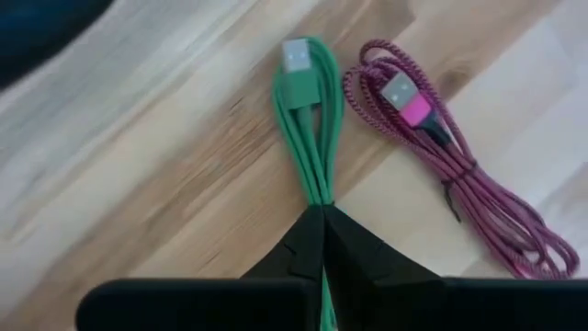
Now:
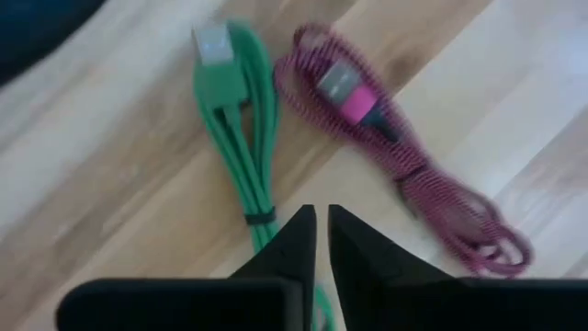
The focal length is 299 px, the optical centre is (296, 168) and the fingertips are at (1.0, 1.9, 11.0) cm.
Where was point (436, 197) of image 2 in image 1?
[480, 200]
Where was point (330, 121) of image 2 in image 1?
[388, 125]
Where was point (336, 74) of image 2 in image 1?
[397, 84]
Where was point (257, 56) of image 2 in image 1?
[330, 67]
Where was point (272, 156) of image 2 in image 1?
[336, 151]
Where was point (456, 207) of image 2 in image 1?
[498, 211]
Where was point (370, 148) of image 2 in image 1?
[422, 151]
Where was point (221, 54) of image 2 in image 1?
[301, 64]
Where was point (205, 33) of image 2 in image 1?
[290, 46]
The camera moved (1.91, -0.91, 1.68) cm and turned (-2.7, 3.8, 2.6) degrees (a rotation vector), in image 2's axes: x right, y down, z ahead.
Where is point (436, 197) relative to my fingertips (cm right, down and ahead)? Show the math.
In image 1: (480, 200)
Lens distortion: small
Corrected for the turn = (480, 200) rotated by (2.7, -3.8, -2.6) degrees = (454, 177)
Disparity in y = 177 − 197 = -20 px
Pixels from centre = 177 − 168 = 9 px
Depth = (focal length × move down − pixels from centre × move ahead) / disparity = (299 × (-0.91) − 9 × 1.68) / (-20) = (-272.09 − 15.12) / (-20) = -287.21 / (-20) = 14.4 cm
Right of the camera = (x − centre x) × depth / focal length = (436 − 296) × 14.4 / 299 = 6.7 cm
Down from the camera = (y − centre y) × depth / focal length = (197 − 168) × 14.4 / 299 = 1.4 cm
Offset = (right, down, depth) − fingertips = (6.7, 1.4, 14.4) − (1.0, 1.9, 11.0) = (5.7, -0.5, 3.4) cm
If I closed now, would that point be between the fingertips? no
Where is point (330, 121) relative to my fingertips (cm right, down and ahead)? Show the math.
In image 1: (388, 125)
Lens distortion: small
Corrected for the turn = (388, 125) rotated by (2.7, -3.8, -2.6) degrees = (365, 108)
Disparity in x = 365 − 330 = 35 px
Pixels from centre = 365 − 296 = 69 px
Depth = (focal length × move right − pixels from centre × move ahead) / disparity = (299 × 1.91 − 69 × 1.68) / 35 = (571.09 − 115.92) / 35 = 455.17 / 35 = 13.0 cm
Right of the camera = (x − centre x) × depth / focal length = (330 − 296) × 13.0 / 299 = 1.5 cm
Down from the camera = (y − centre y) × depth / focal length = (121 − 168) × 13.0 / 299 = -2.0 cm
Offset = (right, down, depth) − fingertips = (1.5, -2.0, 13.0) − (1.0, 1.9, 11.0) = (0.5, -3.9, 2.0) cm
If I closed now, would that point be between the fingertips? no
